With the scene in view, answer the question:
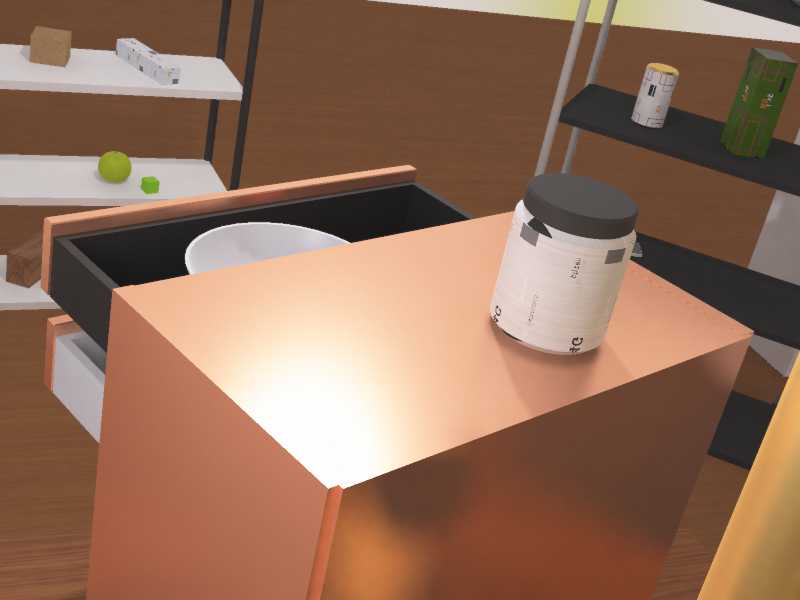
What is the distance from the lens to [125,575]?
0.826 meters

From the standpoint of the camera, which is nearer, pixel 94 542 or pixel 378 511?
pixel 378 511

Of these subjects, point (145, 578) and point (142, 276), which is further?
point (142, 276)

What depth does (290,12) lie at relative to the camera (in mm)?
5033

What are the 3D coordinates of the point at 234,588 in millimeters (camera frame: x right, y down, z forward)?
(-102, 178, 713)

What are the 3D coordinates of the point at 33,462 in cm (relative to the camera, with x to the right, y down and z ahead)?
(-65.2, 28.9, 205.5)

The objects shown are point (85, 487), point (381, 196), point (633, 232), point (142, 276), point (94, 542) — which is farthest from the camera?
point (85, 487)

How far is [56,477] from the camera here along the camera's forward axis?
2.032 meters

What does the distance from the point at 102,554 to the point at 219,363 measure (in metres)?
0.233

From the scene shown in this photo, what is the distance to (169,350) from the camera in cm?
71.9

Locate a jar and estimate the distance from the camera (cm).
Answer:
[564,263], 76.1 cm

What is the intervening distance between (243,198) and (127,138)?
258.6cm

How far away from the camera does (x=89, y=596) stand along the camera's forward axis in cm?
88.1

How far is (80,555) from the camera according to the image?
1.019m

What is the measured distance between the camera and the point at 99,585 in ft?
2.832

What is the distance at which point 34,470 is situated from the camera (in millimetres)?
2037

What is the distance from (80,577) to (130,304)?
0.358 m

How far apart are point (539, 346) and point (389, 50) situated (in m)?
4.159
